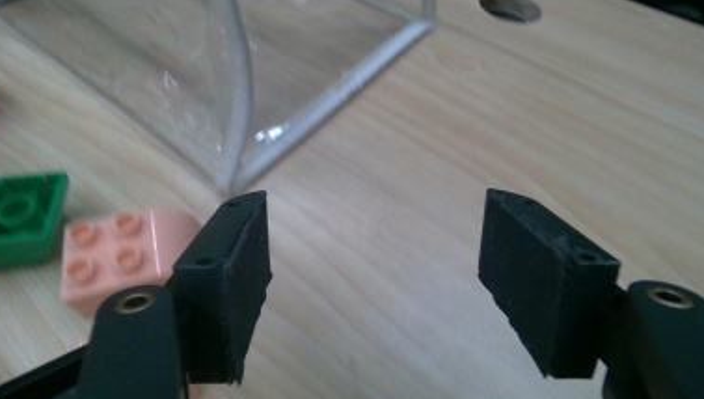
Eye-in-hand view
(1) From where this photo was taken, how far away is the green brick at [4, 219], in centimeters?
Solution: ~15.4cm
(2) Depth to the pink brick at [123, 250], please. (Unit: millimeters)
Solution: ~149mm
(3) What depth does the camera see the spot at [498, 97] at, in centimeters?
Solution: ~25.3cm
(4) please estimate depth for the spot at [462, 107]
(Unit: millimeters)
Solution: ~244mm
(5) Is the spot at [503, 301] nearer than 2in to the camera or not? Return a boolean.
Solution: false
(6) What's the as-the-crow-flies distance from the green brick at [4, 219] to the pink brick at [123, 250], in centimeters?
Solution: ~5.2cm
